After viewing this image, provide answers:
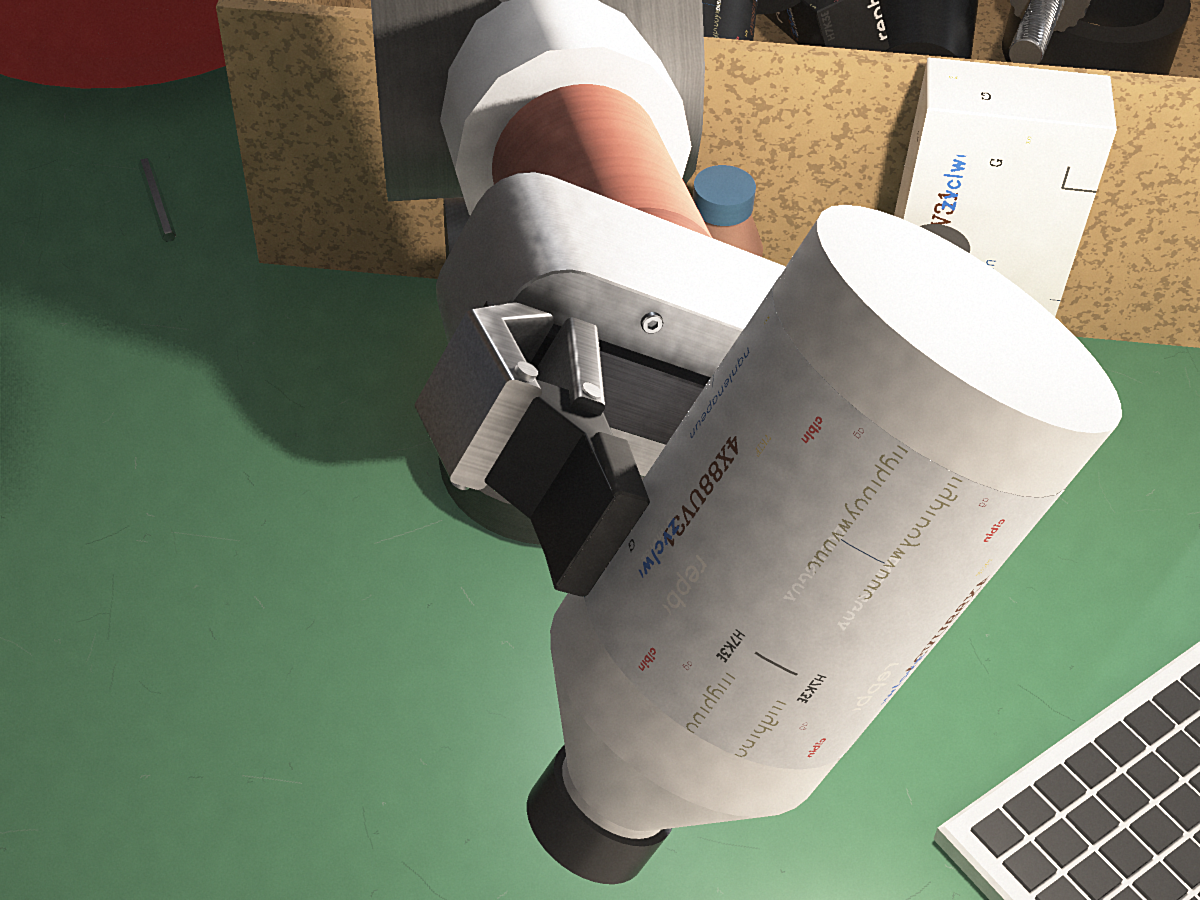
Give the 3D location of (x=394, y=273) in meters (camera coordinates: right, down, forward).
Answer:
(-0.116, -0.100, 0.943)

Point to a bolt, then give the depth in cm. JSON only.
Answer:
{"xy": [1042, 25], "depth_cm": 97.2}

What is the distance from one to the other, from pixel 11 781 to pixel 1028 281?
0.532 metres

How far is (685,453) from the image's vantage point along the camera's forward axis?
311mm

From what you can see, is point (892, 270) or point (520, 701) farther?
point (520, 701)

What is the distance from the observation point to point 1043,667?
78.2cm

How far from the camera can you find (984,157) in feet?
2.544

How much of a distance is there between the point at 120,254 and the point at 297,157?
0.445ft

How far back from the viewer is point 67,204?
97.5 cm

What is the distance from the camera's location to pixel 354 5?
1095 mm

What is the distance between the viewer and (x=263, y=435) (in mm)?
862

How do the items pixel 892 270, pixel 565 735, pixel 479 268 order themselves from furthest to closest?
pixel 479 268
pixel 565 735
pixel 892 270

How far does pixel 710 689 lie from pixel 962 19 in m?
0.780

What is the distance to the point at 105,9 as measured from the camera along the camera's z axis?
1097 millimetres

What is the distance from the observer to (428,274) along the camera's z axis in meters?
0.941

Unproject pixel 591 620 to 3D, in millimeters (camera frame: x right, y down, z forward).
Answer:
(-2, 33, 325)

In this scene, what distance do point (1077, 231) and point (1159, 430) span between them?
0.467 feet

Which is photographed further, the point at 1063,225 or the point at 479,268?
the point at 1063,225
